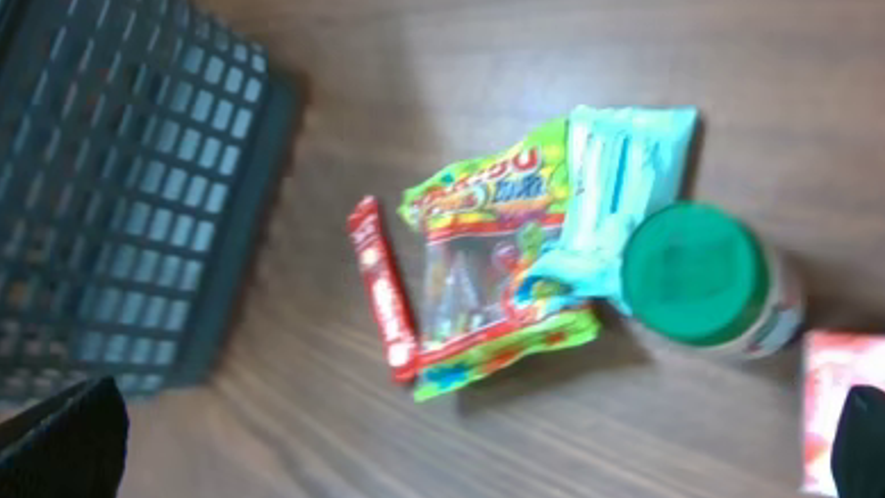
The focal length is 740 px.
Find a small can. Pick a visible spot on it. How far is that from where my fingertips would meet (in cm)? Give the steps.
Where the fingertips would meet: pixel (478, 418), depth ~ 9.5 cm
Small can: pixel (710, 289), depth ~ 33.3 cm
Forward = object depth - fingertip depth = 33.3 - 9.5 = 23.8 cm
Right of the fingertips ~ 10.4 cm
Down from the fingertips ~ 3.0 cm
Straight-line distance = sqrt(forward**2 + right**2 + down**2) = sqrt(23.8**2 + 10.4**2 + 3.0**2) = 26.1 cm
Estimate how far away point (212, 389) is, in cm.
66.2
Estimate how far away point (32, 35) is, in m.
0.524
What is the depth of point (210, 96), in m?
0.653
